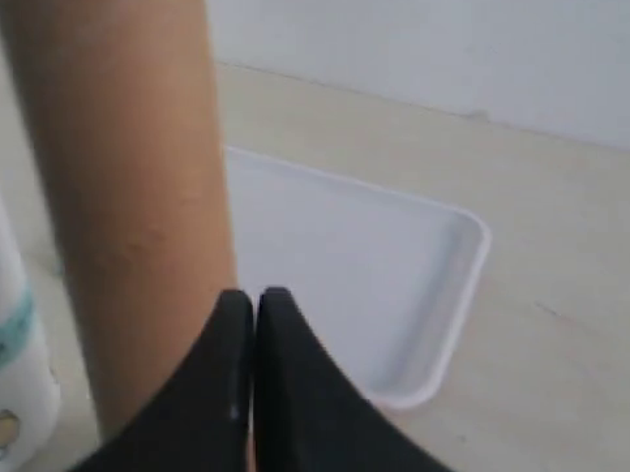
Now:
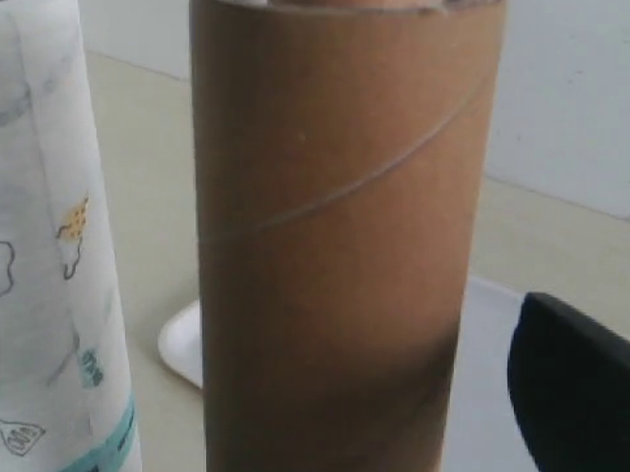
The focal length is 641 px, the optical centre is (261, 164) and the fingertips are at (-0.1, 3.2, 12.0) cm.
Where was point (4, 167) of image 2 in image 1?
out of view
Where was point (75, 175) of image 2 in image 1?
out of view
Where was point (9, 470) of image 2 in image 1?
out of view
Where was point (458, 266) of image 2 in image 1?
[203, 90]
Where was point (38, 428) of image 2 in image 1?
out of view
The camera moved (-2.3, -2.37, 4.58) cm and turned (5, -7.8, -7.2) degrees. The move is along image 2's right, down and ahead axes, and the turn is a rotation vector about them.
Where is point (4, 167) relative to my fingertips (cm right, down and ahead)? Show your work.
In image 1: out of view, so can't triangulate
Depth: about 18.8 cm
Right of the camera = (x - centre x) * depth / focal length = (4 - 261) * 18.8 / 641 = -7.5 cm
Down from the camera = (y - centre y) * depth / focal length = (167 - 164) * 18.8 / 641 = 0.1 cm
From the fingertips = (right, down, depth) - fingertips = (-7.5, 0.1, 18.8) - (-0.1, 3.2, 12.0) = (-7.4, -3.1, 6.8) cm
Would closing now pinch that exact spot? no
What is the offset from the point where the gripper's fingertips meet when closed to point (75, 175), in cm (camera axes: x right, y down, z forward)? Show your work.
In image 1: out of view, so can't triangulate
Depth: about 20.8 cm
Right of the camera = (x - centre x) * depth / focal length = (75 - 261) * 20.8 / 641 = -6.0 cm
Down from the camera = (y - centre y) * depth / focal length = (175 - 164) * 20.8 / 641 = 0.4 cm
From the fingertips = (right, down, depth) - fingertips = (-6.0, 0.4, 20.8) - (-0.1, 3.2, 12.0) = (-5.9, -2.8, 8.8) cm
Would closing now pinch that exact spot? no
